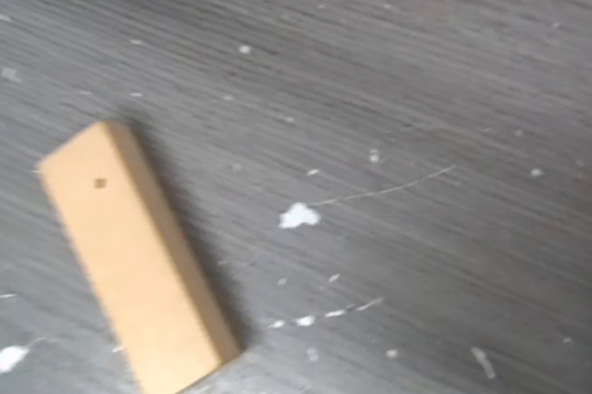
**Would you be wrong to say the tan bar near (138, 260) is in neither the centre nor the left of the picture?**
Yes

**Bucketing x into two bins where bin 0 is the left half, which does the tan bar fall in, column 1 or column 0?**
Column 0

